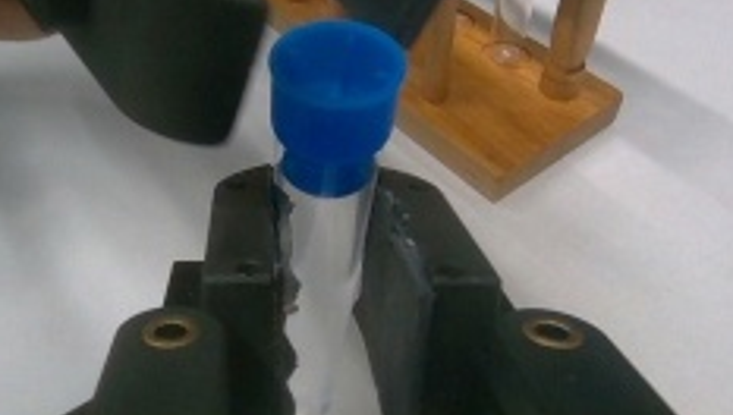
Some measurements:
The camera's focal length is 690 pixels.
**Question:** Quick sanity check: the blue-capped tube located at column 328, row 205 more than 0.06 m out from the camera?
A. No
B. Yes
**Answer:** B.

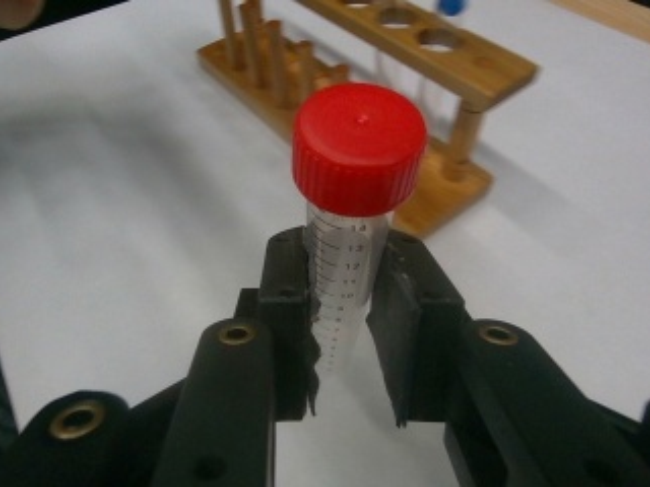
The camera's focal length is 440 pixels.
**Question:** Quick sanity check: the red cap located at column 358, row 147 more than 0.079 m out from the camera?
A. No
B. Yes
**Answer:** A.

